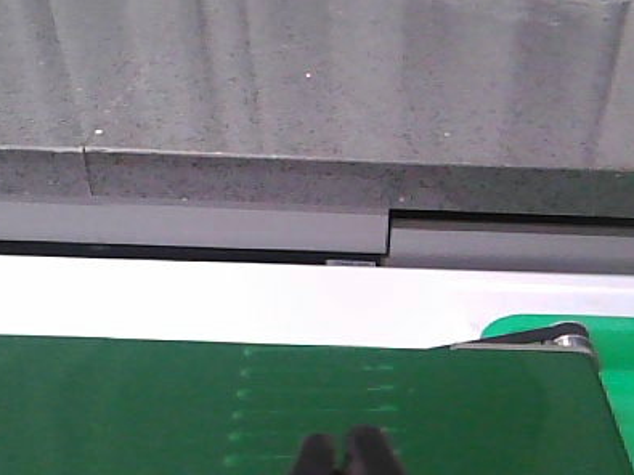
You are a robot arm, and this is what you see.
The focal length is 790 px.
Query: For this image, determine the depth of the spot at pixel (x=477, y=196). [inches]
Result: 22.6
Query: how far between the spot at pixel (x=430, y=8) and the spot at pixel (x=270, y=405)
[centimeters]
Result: 60.7
